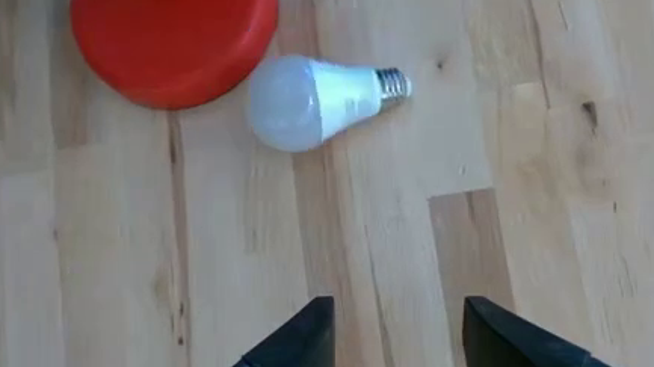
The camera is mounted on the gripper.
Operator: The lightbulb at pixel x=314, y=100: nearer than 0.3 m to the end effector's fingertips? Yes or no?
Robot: yes
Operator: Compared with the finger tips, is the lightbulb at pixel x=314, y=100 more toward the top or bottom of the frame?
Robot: top
